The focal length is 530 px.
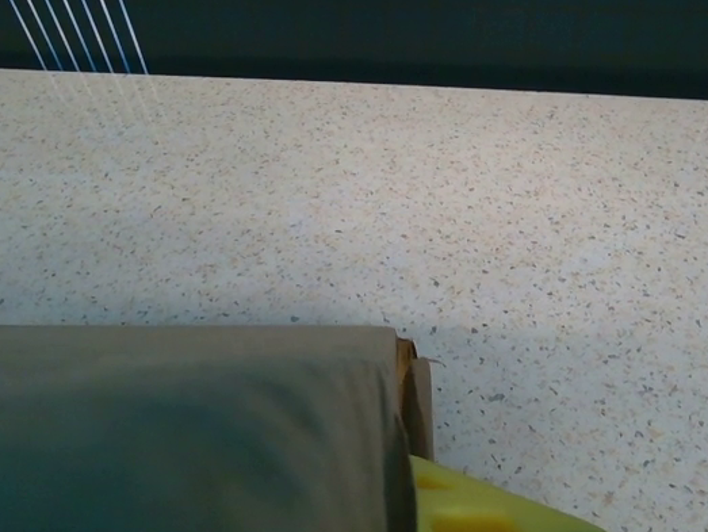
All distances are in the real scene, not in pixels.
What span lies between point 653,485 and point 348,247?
0.19 meters

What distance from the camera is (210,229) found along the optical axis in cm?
33.3

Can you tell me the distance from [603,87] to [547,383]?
300mm

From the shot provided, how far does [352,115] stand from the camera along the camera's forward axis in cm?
41.5

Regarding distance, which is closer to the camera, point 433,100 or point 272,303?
point 272,303

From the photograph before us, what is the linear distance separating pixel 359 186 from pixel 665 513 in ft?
0.81

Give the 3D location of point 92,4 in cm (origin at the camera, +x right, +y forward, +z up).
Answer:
(-22.9, 47.9, 22.9)

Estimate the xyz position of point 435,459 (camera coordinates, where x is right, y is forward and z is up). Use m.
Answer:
(0.034, 0.217, -0.081)

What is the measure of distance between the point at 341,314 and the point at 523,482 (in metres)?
0.12

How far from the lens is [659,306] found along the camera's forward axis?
0.861 ft

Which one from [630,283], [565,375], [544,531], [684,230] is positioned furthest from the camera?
[684,230]

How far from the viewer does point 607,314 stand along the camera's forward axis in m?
0.26

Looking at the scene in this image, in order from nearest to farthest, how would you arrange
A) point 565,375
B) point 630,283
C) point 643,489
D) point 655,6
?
point 643,489 → point 565,375 → point 630,283 → point 655,6

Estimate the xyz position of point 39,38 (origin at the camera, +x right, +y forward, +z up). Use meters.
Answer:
(-0.296, 0.515, 0.214)

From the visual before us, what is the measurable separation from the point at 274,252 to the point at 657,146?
0.886ft

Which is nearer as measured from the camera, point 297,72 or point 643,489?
point 643,489

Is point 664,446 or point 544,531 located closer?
point 544,531

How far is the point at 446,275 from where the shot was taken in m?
0.29

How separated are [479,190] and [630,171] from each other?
0.333 ft

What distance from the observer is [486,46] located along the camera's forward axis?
42.8 centimetres

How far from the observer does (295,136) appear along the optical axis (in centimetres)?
40.1

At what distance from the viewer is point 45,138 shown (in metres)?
0.43

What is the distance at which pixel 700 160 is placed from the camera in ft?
1.13
